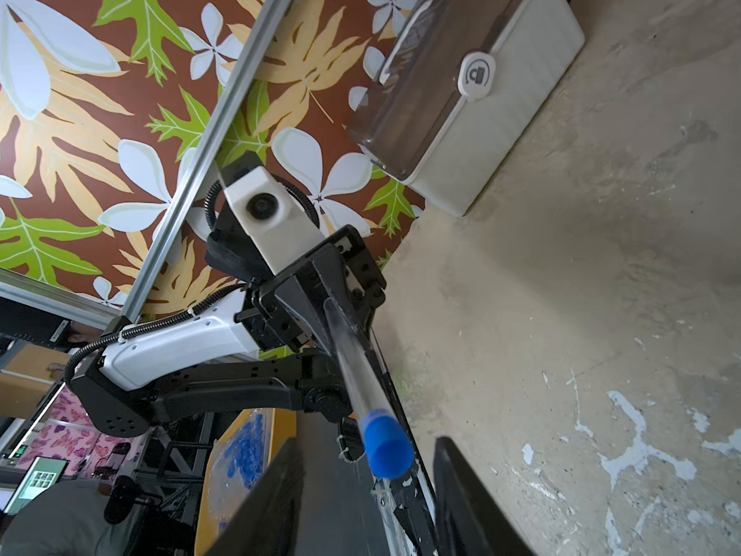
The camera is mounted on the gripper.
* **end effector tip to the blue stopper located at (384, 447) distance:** 1 centimeter
